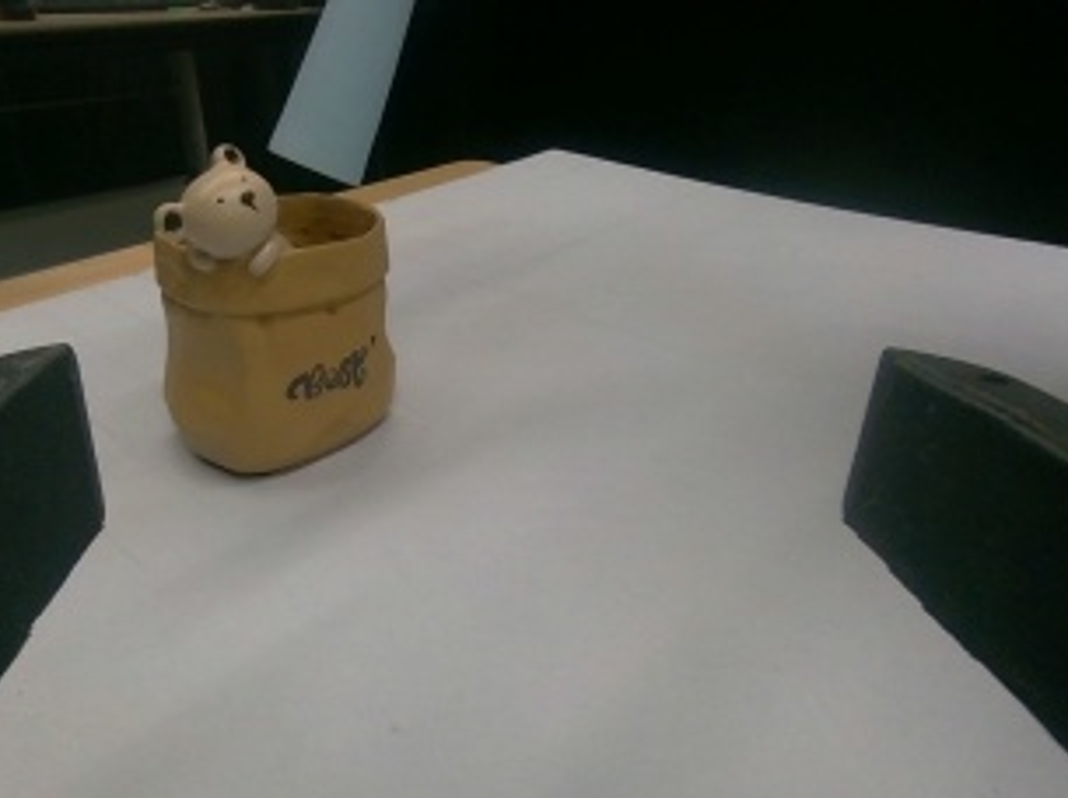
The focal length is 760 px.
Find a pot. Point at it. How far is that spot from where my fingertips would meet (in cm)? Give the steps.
Where the fingertips would meet: at (469, 388), depth ≈ 10.8 cm
Pot: at (278, 344), depth ≈ 24.0 cm
Ahead = object depth - fingertip depth = 24.0 - 10.8 = 13.2 cm
Right of the fingertips ≈ -5.4 cm
Down from the fingertips ≈ -2.0 cm
Total distance = √(ahead² + right² + down²) = √(13.2² + (-5.4)² + (-2.0)²) = 14.4 cm
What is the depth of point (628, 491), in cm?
25.8
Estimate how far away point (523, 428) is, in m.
0.292
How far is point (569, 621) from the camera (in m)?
0.208
